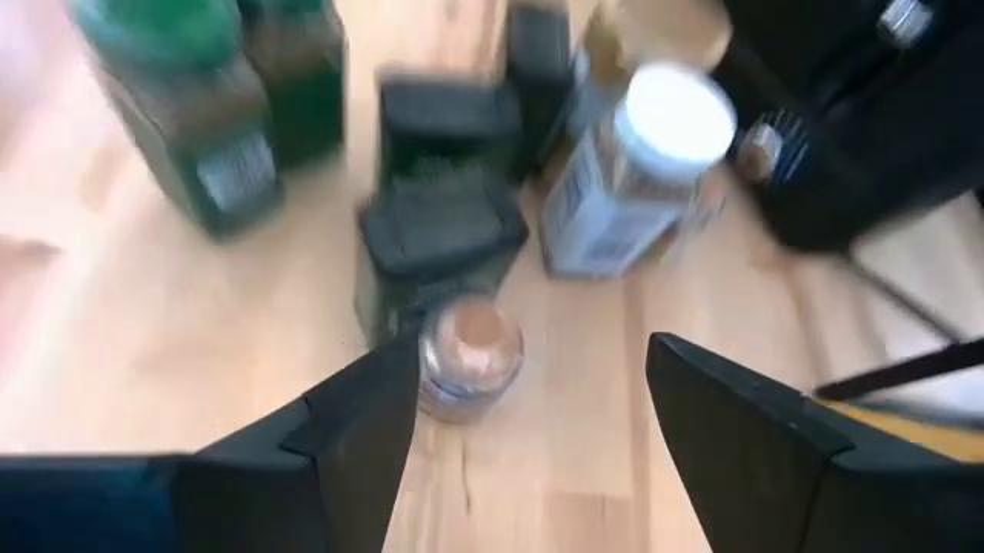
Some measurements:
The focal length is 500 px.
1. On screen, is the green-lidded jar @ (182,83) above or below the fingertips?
above
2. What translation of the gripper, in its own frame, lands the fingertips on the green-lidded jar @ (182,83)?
0.110 meters to the left; 0.057 meters up; 0.076 meters forward
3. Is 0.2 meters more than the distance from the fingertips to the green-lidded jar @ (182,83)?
yes
